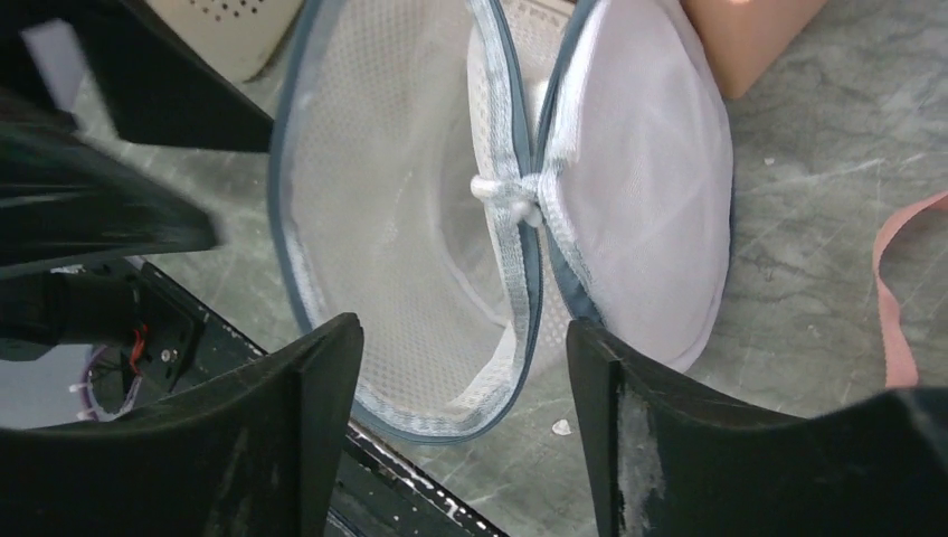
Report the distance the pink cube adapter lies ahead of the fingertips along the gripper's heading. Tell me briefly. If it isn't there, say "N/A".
N/A
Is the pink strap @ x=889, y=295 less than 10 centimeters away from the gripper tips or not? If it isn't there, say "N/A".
no
